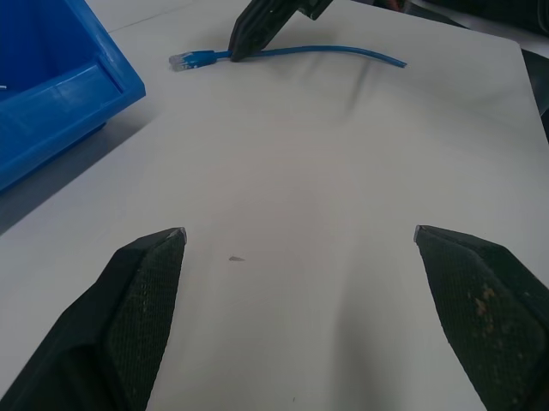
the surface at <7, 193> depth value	16.8 centimeters.
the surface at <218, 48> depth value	30.4 centimeters.
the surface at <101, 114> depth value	17.8 centimeters.
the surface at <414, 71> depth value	33.1 centimeters.
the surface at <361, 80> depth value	30.3 centimeters.
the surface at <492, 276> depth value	6.7 centimeters.
